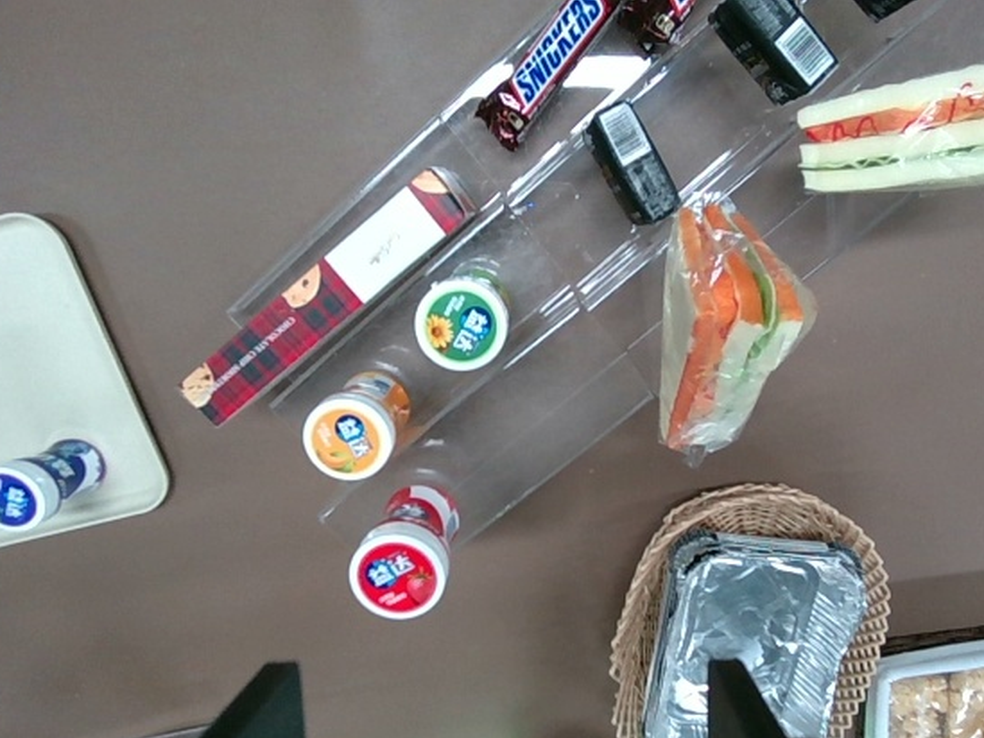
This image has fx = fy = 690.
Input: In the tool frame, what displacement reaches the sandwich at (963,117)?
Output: right by 212 mm; up by 184 mm; forward by 212 mm
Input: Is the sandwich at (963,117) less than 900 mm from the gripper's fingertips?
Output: yep
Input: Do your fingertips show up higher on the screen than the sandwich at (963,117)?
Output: nope
